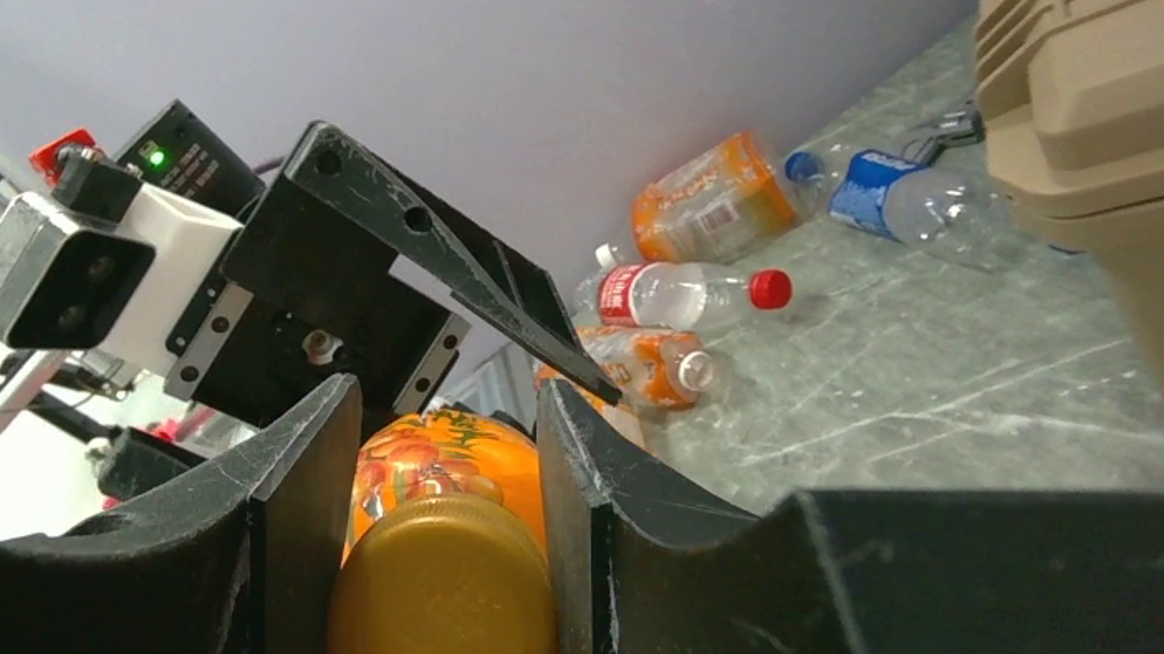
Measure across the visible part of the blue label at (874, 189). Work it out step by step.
True size ≈ 5.9 cm
Opposite edges: (858, 227), (889, 156)
Size in the image = sqrt((889 - 858)^2 + (227 - 156)^2) = 77 px
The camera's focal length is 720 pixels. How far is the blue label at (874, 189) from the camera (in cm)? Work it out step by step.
Distance = focal length * true size / size in the image = 720 * 5.9 / 77 = 55.2 cm
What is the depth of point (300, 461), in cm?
9.7
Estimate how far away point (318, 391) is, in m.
0.131
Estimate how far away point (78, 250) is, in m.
0.205
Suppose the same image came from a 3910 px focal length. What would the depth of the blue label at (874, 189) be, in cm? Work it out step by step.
Distance = focal length * true size / size in the image = 3910 * 5.9 / 77 = 299.6 cm
